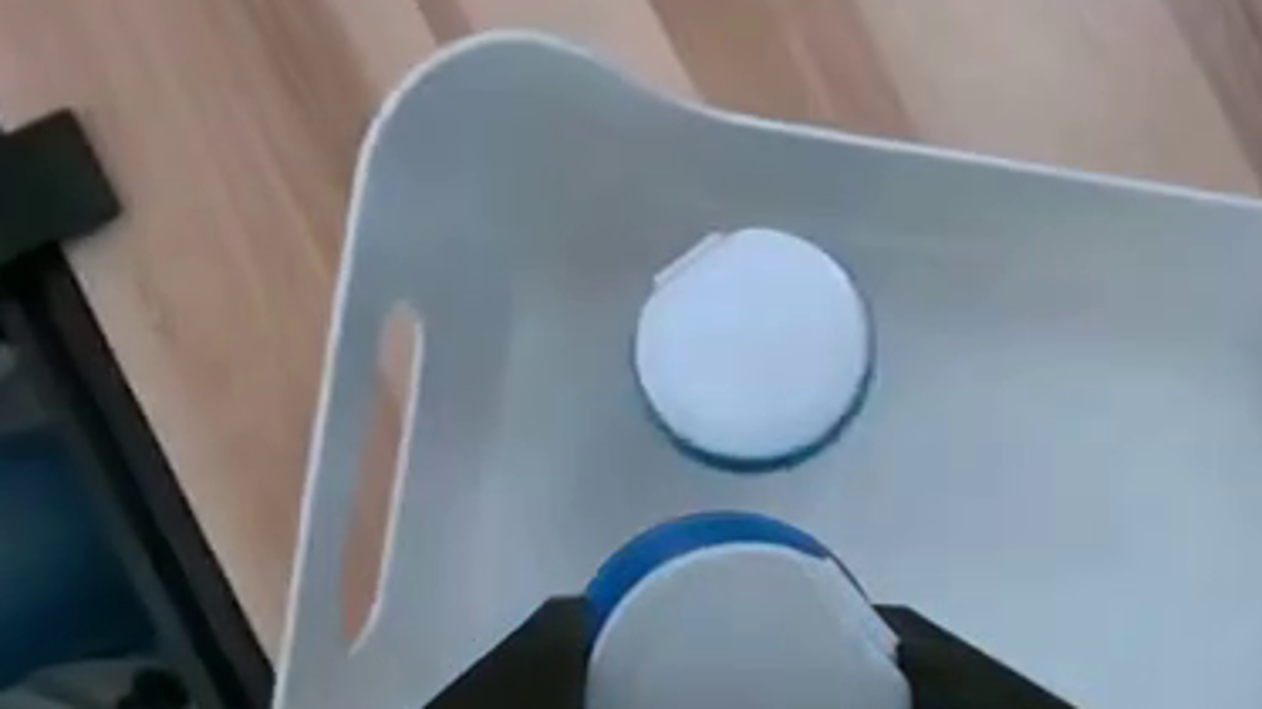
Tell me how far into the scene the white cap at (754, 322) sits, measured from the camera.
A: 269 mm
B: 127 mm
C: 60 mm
B
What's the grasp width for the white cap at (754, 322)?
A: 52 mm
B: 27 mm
B
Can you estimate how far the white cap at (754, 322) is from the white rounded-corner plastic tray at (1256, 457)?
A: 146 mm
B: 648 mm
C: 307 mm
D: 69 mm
A
